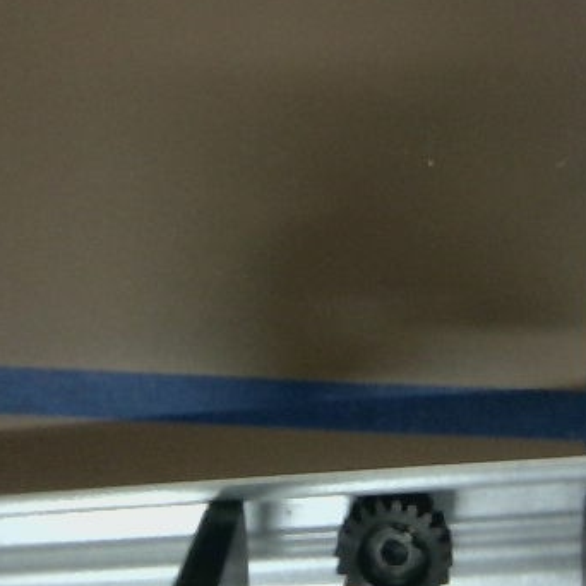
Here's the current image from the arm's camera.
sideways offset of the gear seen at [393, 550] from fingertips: Left by 0.4 centimeters
